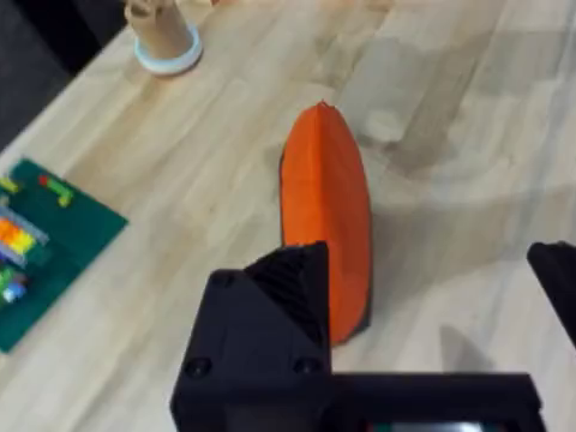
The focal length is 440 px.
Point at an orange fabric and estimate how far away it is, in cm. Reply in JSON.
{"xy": [325, 197], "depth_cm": 35.8}
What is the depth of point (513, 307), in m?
0.41
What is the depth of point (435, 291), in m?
0.41
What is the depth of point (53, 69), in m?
1.69
